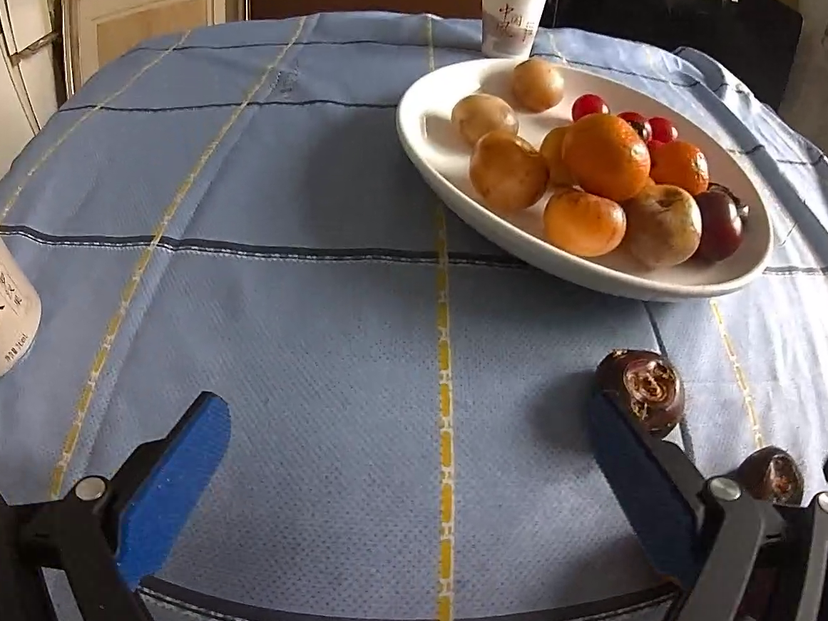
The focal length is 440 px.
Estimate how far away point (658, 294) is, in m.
0.17
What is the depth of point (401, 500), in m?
0.14
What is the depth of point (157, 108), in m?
0.32
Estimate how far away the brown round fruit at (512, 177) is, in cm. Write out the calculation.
Real span ≈ 4.2 cm
Opposite edges: (477, 142), (536, 201)
Span in the image = √((536 - 477)² + (201 - 142)²) = 83 px
Distance = focal length × real span / span in the image = 440 × 4.2 / 83 = 22.3 cm
